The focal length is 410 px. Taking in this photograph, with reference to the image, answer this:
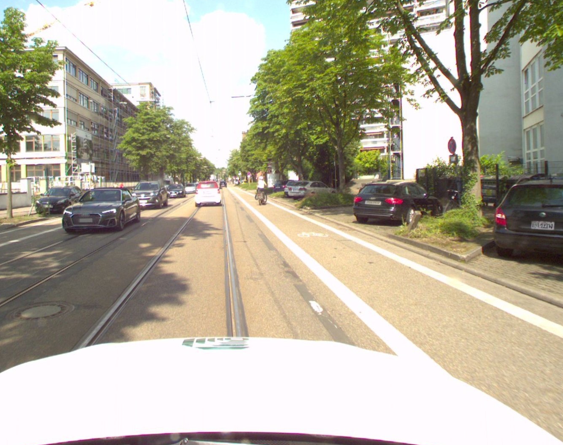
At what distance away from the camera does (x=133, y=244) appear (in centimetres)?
977

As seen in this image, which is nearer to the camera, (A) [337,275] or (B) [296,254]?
(A) [337,275]

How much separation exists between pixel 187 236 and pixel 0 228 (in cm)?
870

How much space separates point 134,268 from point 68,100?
58.3 metres

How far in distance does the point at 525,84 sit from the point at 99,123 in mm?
59551

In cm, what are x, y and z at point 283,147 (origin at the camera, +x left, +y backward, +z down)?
(3, -4286, -769)

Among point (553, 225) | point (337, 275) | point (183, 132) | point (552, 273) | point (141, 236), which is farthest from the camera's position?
point (183, 132)

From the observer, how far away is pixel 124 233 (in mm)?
12228

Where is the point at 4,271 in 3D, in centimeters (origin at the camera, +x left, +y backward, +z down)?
(503, -682, 90)

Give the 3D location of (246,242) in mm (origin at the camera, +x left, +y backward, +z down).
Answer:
(932, -10199, 474)

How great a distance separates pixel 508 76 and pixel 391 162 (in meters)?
9.08

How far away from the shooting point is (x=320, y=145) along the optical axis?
3958 centimetres

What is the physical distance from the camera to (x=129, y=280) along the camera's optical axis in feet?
20.7

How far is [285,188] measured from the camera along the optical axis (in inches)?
1354

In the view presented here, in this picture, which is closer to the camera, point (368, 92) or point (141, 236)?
point (141, 236)

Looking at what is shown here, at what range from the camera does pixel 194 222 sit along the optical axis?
15.3 m

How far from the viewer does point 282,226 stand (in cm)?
1368

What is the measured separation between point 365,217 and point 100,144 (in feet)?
223

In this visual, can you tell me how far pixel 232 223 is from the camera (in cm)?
1458

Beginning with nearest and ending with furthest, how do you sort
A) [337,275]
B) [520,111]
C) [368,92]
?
[337,275] < [368,92] < [520,111]

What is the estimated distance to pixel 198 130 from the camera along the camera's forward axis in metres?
59.2

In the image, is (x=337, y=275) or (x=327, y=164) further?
(x=327, y=164)

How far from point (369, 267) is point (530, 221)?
9.43 ft
